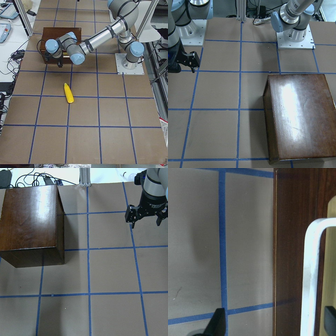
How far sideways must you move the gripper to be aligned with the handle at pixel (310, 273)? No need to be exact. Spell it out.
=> Right: three centimetres.
